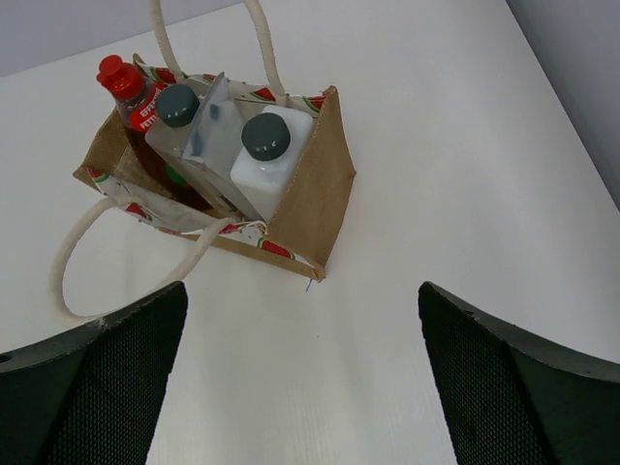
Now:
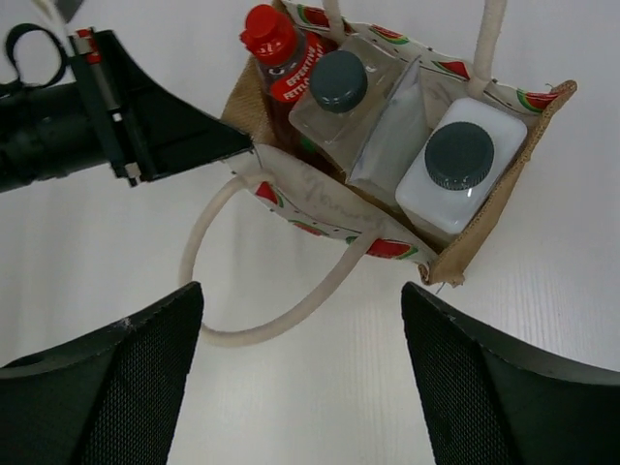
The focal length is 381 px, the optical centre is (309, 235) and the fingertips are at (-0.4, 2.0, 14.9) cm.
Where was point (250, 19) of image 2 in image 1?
[102, 64]
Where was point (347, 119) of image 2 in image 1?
[187, 129]
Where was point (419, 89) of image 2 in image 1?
[236, 106]
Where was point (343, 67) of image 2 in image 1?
[178, 93]
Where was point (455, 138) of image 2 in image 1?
[260, 122]
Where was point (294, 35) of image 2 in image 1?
[141, 77]
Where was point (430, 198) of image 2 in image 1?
[254, 170]
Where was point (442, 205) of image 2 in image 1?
[262, 174]
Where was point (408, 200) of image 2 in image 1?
[239, 177]
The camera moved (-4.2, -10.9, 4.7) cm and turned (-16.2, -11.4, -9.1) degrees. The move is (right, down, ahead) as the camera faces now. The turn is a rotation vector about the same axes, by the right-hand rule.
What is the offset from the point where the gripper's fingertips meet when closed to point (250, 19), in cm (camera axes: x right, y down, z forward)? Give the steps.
Same point in image 1: (102, 64)
Lens distortion: small
Corrected for the turn = (102, 64) rotated by (16.2, 11.4, 9.1) degrees = (203, -96)
Shift in y = -96 − 19 = -115 px
Pixels from centre = -96 − 235 = -331 px
Depth = (focal length × move down − pixels from centre × move ahead) / shift = (381 × (-10.9) − (-331) × 4.7) / (-115) = (-4152.9 − (-1555.7)) / (-115) = -2597.2 / (-115) = 22.6 cm
Right of the camera = (x − centre x) × depth / focal length = (250 − 309) × 22.6 / 381 = -3.5 cm
Down from the camera = (y − centre y) × depth / focal length = (19 − 235) × 22.6 / 381 = -12.8 cm
From the fingertips = (right, down, depth) − fingertips = (-3.5, -12.8, 22.6) − (-0.4, 2.0, 14.9) = (-3.1, -14.8, 7.7) cm
Between the fingers? no
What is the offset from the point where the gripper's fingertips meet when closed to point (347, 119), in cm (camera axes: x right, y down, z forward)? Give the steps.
Same point in image 1: (187, 129)
Lens distortion: small
Corrected for the turn = (187, 129) rotated by (16.2, 11.4, 9.1) degrees = (285, -8)
Shift in y = -8 − 119 = -127 px
Pixels from centre = -8 − 235 = -243 px
Depth = (focal length × move down − pixels from centre × move ahead) / shift = (381 × (-10.9) − (-243) × 4.7) / (-127) = (-4152.9 − (-1142.1)) / (-127) = -3010.8 / (-127) = 23.7 cm
Right of the camera = (x − centre x) × depth / focal length = (347 − 309) × 23.7 / 381 = 2.4 cm
Down from the camera = (y − centre y) × depth / focal length = (119 − 235) × 23.7 / 381 = -7.2 cm
From the fingertips = (right, down, depth) − fingertips = (2.4, -7.2, 23.7) − (-0.4, 2.0, 14.9) = (2.8, -9.2, 8.8) cm
Between the fingers? no
